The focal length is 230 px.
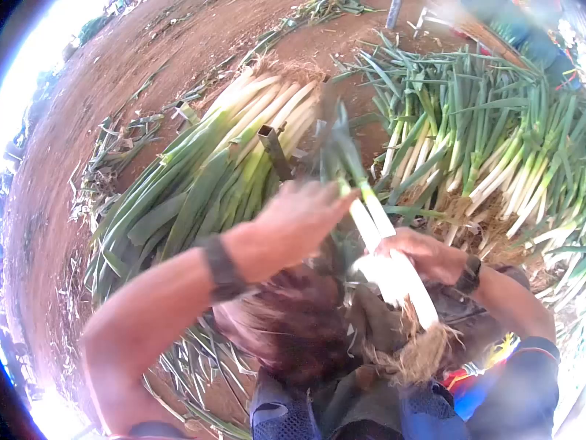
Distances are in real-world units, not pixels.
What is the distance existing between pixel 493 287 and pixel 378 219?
234mm

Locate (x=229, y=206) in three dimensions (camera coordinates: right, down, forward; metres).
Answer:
(-0.133, -0.028, 0.459)

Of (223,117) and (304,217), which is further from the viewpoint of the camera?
(223,117)

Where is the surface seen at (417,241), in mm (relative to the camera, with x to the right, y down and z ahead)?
(177, 30, 287)

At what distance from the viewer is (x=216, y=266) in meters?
0.197

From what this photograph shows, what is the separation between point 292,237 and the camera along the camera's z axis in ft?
0.798

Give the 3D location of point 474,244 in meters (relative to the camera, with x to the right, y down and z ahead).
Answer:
(0.633, 0.084, 0.596)

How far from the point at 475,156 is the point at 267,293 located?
76.0cm

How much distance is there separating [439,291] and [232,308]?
1.091 feet

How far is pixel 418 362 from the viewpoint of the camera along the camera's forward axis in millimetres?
198

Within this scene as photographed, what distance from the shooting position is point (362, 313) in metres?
0.453

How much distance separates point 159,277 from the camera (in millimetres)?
171

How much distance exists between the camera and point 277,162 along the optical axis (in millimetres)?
546

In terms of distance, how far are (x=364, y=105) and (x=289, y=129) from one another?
1.762 ft

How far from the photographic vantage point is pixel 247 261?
0.207m

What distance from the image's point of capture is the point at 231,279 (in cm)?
19.9

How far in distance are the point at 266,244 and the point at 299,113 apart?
1.466ft

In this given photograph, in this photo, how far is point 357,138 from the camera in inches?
34.78

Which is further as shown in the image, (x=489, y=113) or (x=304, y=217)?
(x=489, y=113)

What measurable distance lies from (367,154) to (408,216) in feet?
1.022
